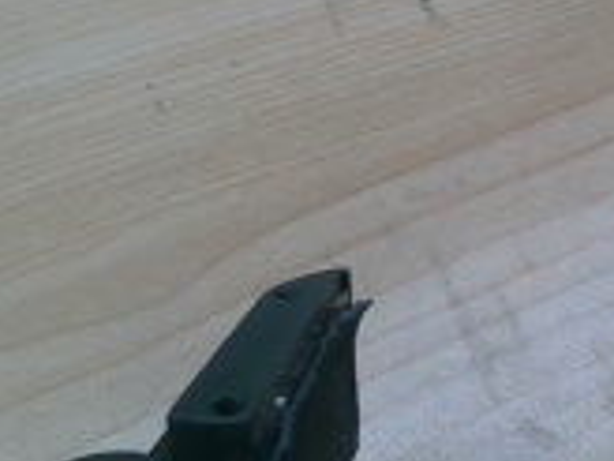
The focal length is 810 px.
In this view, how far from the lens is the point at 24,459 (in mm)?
154

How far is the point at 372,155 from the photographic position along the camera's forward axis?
0.557 feet

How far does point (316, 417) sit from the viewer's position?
3.28 inches

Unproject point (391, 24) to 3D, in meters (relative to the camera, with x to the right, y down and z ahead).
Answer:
(0.020, -0.046, 0.185)

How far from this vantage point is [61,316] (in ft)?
0.543

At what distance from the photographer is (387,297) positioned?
154mm

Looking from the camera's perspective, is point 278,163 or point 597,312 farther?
point 278,163

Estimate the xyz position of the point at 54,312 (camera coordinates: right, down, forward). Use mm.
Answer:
(-46, 16, 166)

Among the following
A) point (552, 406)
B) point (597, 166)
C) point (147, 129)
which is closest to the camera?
point (552, 406)

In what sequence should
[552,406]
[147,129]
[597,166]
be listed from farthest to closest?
[147,129]
[597,166]
[552,406]

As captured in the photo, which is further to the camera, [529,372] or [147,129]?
[147,129]

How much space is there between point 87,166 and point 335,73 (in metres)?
0.054

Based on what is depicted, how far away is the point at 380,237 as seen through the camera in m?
0.161

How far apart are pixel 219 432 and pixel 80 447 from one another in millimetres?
90

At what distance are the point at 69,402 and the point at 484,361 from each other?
0.247 ft

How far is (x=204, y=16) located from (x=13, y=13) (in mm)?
43

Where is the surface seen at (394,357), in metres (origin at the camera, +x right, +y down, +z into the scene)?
(0.016, 0.023, 0.148)

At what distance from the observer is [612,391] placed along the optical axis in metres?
0.137

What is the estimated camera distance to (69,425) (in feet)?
0.508

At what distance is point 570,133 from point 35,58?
0.118 m

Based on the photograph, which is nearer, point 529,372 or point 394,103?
point 529,372

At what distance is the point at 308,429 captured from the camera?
0.081 m

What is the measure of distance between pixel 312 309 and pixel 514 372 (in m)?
0.066
